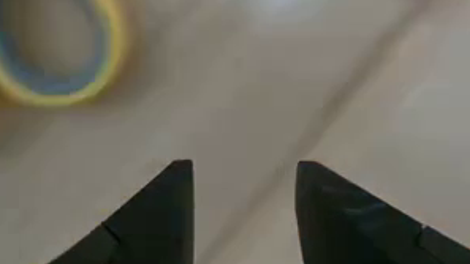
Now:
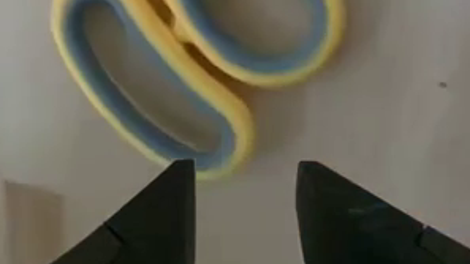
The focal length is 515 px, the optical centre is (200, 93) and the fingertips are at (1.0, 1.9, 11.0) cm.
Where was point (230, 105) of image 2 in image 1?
out of view
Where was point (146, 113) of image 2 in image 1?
out of view
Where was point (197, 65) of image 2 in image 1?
out of view
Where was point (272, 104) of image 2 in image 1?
[12, 116]
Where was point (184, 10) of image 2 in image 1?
out of view
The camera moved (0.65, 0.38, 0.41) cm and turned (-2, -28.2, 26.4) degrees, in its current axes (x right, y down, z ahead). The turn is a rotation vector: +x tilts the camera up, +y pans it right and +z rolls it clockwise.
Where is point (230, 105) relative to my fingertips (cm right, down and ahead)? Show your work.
Match in image 1: out of view, so can't triangulate
Depth: about 13.5 cm
Right of the camera = (x - centre x) * depth / focal length = (230 - 200) * 13.5 / 515 = 0.8 cm
Down from the camera = (y - centre y) * depth / focal length = (105 - 93) * 13.5 / 515 = 0.3 cm
From the fingertips = (right, down, depth) - fingertips = (0.8, 0.3, 13.5) - (1.0, 1.9, 11.0) = (-0.2, -1.6, 2.5) cm
Between the fingers? no
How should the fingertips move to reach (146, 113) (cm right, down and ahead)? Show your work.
Match in image 1: out of view, so can't triangulate
Depth: about 15.1 cm
Right of the camera = (x - centre x) * depth / focal length = (146 - 200) * 15.1 / 515 = -1.6 cm
Down from the camera = (y - centre y) * depth / focal length = (113 - 93) * 15.1 / 515 = 0.6 cm
From the fingertips = (right, down, depth) - fingertips = (-1.6, 0.6, 15.1) - (1.0, 1.9, 11.0) = (-2.6, -1.3, 4.1) cm
Between the fingers? no
